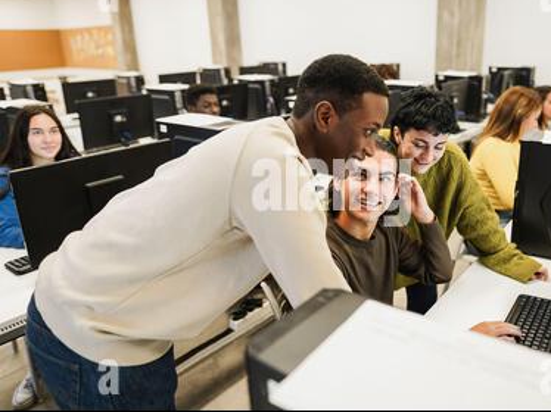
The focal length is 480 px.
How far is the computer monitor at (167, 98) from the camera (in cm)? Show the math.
Opposite edges: (145, 87), (189, 87)
True size ~ 35.7 cm
Size in pixels = 189 - 145 = 44 px
Depth = focal length * true size / size in pixels = 480 * 35.7 / 44 = 389.5 cm
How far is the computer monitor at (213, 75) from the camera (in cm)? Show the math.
Opposite edges: (199, 77), (231, 77)
True size ~ 39.1 cm
Size in pixels = 231 - 199 = 32 px
Depth = focal length * true size / size in pixels = 480 * 39.1 / 32 = 586.5 cm
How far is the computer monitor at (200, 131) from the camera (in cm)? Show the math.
Opposite edges: (174, 157), (240, 120)
True size ~ 30.8 cm
Size in pixels = sqrt((240 - 174)**2 + (157 - 120)**2) = 76 px
Depth = focal length * true size / size in pixels = 480 * 30.8 / 76 = 194.5 cm
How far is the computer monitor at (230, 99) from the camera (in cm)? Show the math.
Opposite edges: (238, 82), (238, 119)
True size ~ 32.6 cm
Size in pixels = 119 - 82 = 37 px
Depth = focal length * true size / size in pixels = 480 * 32.6 / 37 = 422.9 cm
